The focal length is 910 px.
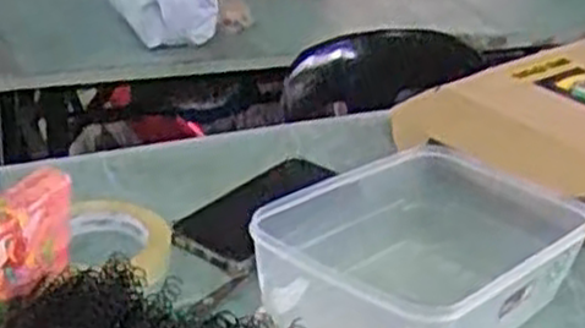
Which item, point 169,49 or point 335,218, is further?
point 169,49

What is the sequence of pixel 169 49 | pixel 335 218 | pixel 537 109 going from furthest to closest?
pixel 169 49 → pixel 537 109 → pixel 335 218

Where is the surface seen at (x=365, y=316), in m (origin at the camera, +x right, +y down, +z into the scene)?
(0.049, 0.102, 0.617)

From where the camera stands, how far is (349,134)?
0.921m

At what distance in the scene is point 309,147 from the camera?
2.847 ft

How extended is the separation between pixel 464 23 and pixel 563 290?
1208mm

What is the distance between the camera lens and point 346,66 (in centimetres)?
146.9

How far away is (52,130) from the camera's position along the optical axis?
63.51 inches

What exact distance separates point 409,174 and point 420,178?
1.2cm

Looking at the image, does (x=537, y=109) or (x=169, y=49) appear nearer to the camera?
(x=537, y=109)

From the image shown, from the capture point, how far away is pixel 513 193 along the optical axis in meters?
0.743

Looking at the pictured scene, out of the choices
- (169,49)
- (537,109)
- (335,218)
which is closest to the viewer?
(335,218)

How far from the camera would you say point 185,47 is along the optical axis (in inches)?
57.48

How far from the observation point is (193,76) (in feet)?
4.787

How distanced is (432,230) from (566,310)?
0.124m

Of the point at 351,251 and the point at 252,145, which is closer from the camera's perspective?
the point at 351,251

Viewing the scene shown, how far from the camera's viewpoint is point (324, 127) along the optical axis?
3.094ft

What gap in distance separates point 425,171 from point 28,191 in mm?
337

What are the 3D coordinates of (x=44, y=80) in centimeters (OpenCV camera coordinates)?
(-37.4, -12.7, 135.9)

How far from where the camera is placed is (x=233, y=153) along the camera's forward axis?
874 mm

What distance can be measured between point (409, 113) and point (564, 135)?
157mm

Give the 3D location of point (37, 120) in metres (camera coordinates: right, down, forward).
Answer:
(-0.451, -0.077, 1.594)

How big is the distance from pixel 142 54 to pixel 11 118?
0.344 metres
